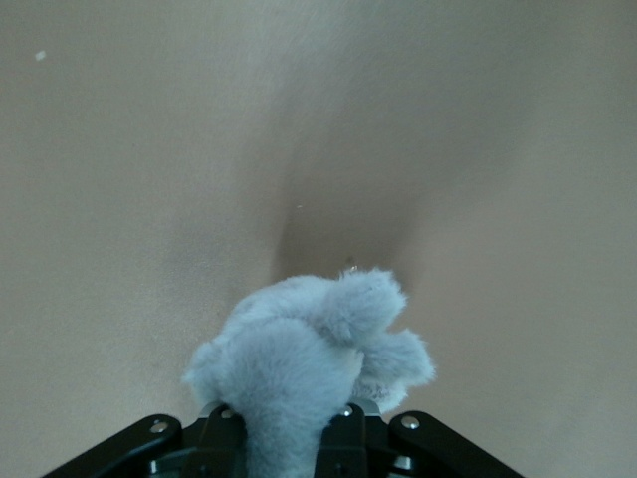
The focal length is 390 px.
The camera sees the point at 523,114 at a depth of 19.5 centimetres.
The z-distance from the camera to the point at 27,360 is 21.4 centimetres.
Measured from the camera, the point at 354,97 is 18.8 centimetres away.
